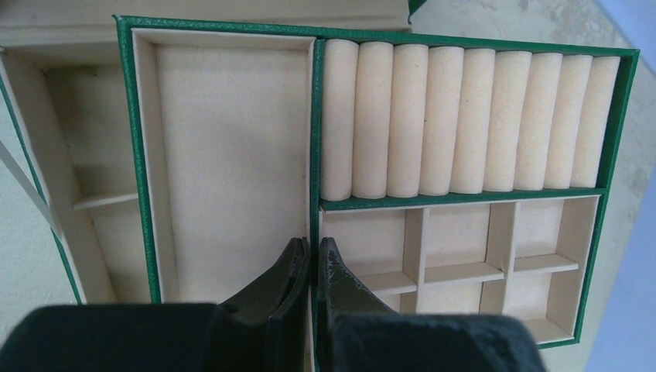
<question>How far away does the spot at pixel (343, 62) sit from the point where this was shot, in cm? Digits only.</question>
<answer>12.6</answer>
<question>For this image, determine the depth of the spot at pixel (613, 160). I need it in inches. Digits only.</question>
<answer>6.2</answer>
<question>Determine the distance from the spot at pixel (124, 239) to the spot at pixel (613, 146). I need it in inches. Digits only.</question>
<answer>11.0</answer>
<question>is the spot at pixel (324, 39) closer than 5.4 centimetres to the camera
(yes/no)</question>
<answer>No.</answer>
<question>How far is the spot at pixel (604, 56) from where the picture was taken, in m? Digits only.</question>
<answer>0.149</answer>
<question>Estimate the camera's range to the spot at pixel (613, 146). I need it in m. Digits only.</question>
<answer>0.156</answer>
